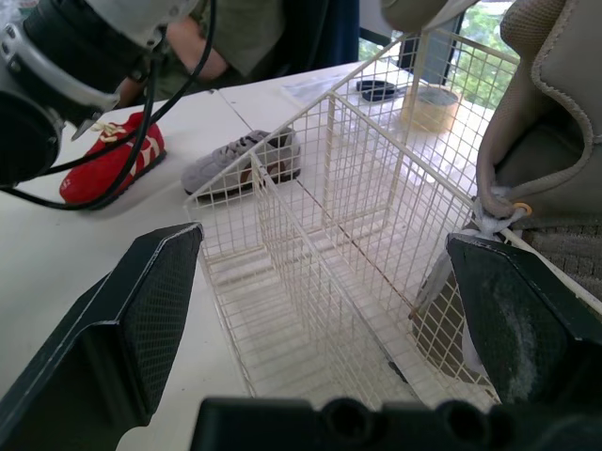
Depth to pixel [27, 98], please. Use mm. Approx. 212 mm
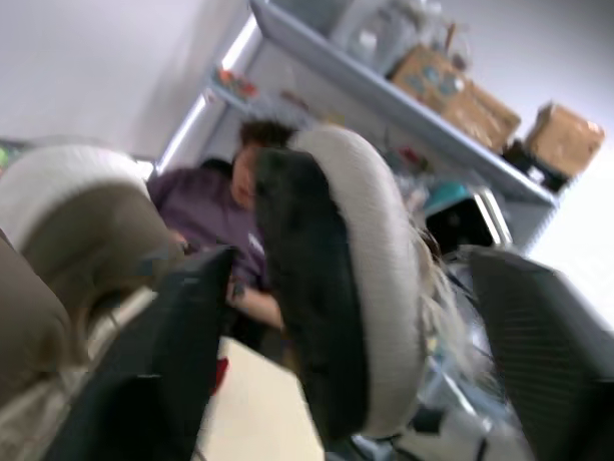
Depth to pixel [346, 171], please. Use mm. Approx. 94 mm
